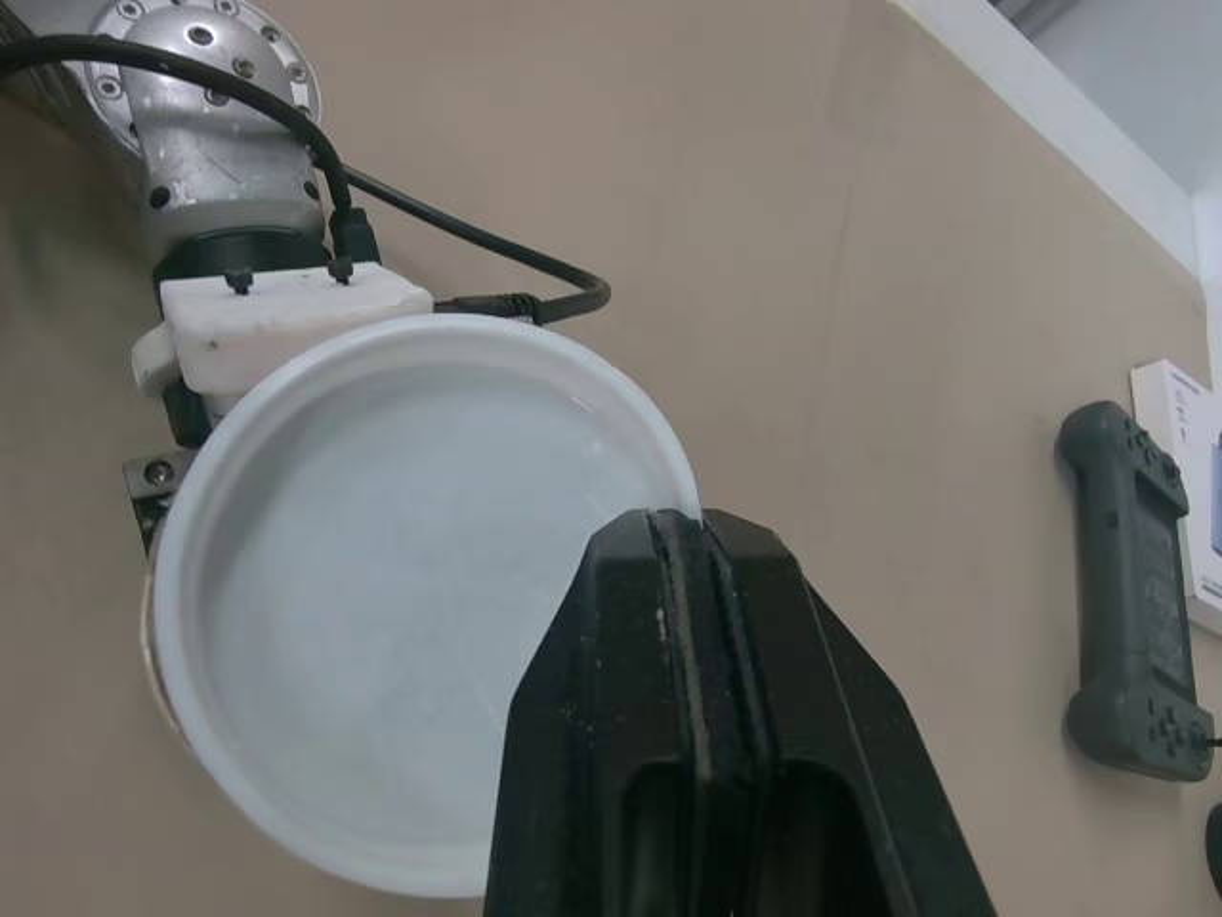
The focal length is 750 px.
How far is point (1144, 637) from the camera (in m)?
0.399
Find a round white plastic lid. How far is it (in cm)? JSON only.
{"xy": [379, 526], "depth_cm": 10.0}
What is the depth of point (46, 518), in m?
0.197
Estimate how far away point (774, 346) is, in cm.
36.0
